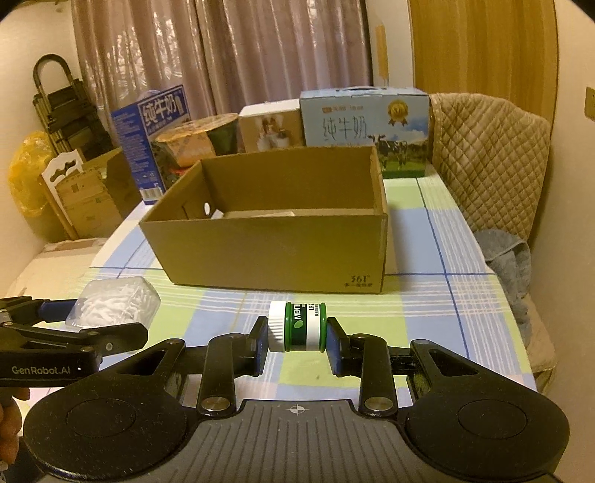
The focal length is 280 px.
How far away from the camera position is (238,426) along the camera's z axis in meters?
0.050

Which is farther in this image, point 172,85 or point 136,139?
point 172,85

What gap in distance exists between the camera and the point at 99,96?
135.5 centimetres

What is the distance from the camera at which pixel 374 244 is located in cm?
31.1

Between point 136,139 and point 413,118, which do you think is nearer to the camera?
point 413,118

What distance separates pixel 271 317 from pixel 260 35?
5.255 ft

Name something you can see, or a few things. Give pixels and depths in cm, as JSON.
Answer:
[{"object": "quilted chair", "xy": [487, 159], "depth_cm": 59.4}, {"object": "grey cloth", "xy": [510, 256], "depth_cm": 63.7}, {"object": "floss case", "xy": [115, 304], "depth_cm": 17.9}, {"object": "white lid", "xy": [277, 327], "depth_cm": 13.2}]

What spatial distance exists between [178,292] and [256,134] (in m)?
0.363

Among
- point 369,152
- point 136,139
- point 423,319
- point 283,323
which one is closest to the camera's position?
point 283,323

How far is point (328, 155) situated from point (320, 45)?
110.5 centimetres

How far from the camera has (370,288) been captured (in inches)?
14.24

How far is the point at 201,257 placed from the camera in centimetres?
37.1

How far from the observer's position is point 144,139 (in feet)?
1.780

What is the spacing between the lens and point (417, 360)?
0.254 ft

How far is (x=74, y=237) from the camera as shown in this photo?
3.898 ft

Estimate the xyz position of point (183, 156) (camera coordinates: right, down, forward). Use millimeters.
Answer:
(-261, -229, 567)

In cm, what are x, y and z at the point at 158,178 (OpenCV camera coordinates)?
(-35.1, -19.7, 61.8)

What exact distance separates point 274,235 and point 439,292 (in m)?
0.240
